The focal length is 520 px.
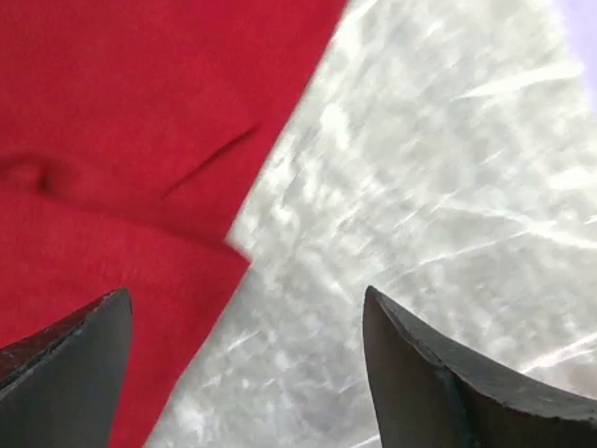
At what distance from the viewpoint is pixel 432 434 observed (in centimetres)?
8.6

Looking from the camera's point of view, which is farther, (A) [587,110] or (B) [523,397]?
(A) [587,110]

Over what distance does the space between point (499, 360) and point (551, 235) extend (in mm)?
71

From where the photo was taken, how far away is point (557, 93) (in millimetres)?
268

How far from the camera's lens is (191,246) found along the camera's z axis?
0.705ft

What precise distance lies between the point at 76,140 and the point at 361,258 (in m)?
0.135

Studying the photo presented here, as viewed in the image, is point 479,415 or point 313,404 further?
point 313,404

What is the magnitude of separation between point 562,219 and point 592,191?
2.3 centimetres

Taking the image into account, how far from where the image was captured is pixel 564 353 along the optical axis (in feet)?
0.942

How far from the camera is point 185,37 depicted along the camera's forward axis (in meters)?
0.206

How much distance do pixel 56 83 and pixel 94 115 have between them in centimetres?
1.8

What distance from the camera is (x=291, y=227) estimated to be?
0.233 meters

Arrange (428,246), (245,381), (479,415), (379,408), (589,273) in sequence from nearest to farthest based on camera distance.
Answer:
(479,415), (379,408), (245,381), (428,246), (589,273)

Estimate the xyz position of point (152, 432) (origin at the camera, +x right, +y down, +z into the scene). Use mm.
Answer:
(-65, 93, 222)

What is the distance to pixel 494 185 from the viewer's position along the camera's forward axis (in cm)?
26.2

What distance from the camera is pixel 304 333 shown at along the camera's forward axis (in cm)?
23.9

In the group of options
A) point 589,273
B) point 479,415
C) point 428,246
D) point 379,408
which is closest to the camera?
point 479,415

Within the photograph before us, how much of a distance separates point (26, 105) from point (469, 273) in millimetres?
215

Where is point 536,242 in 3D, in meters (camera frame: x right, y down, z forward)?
(0.123, 0.010, 0.274)

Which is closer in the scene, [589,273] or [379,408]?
[379,408]

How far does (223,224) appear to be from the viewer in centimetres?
22.1

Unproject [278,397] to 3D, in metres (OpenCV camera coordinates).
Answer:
(-0.010, 0.081, 0.239)

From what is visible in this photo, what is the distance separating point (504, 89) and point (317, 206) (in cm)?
11.1
